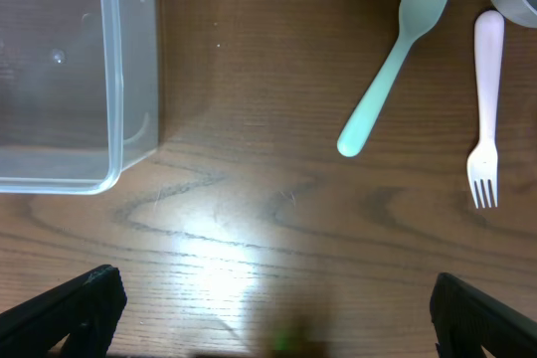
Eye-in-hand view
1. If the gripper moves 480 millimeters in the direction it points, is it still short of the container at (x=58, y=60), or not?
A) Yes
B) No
B
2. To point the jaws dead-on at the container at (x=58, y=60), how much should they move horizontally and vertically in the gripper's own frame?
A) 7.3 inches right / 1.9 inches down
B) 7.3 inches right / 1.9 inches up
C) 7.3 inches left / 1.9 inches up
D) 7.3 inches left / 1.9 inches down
C
